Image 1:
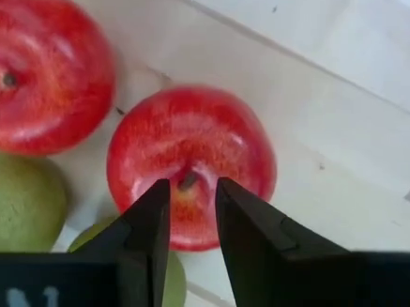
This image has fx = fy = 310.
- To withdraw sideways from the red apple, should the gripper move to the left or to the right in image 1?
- right
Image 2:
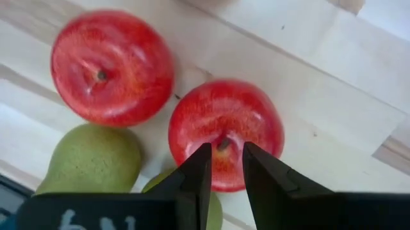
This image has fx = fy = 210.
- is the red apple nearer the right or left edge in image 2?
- left
